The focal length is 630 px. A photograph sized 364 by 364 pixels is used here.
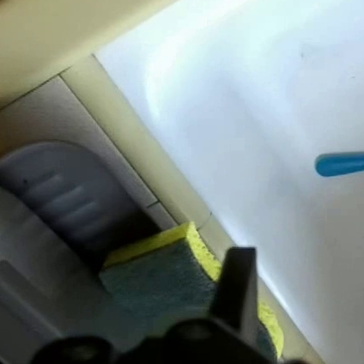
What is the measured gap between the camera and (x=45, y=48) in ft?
1.372

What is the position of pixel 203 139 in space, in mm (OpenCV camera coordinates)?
(18, -33, 495)

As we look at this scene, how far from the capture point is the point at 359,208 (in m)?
0.638

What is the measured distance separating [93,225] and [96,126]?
0.068 metres

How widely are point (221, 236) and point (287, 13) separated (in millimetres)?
213

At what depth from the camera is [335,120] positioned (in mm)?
597

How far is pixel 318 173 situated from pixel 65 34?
307 millimetres

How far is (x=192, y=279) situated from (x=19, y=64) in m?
0.174

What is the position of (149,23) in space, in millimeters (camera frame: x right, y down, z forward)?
(-19, -100, 415)

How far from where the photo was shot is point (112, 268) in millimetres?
412

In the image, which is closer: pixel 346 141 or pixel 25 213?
pixel 25 213

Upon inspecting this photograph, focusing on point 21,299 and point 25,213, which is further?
point 25,213

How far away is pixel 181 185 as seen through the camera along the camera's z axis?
1.551 ft

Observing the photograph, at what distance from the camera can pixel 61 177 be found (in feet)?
1.362

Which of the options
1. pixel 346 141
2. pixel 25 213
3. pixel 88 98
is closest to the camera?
pixel 25 213

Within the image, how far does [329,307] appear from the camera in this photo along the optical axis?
57.9 cm

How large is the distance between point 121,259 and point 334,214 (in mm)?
303

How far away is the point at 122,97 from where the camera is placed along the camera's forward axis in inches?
17.74

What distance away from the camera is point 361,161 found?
611 millimetres

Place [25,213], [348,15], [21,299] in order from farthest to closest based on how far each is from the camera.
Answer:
[348,15], [25,213], [21,299]

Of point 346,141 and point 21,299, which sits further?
point 346,141

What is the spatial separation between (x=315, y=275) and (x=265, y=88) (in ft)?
0.600

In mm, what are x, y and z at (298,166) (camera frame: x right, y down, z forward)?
(116, -15, 619)
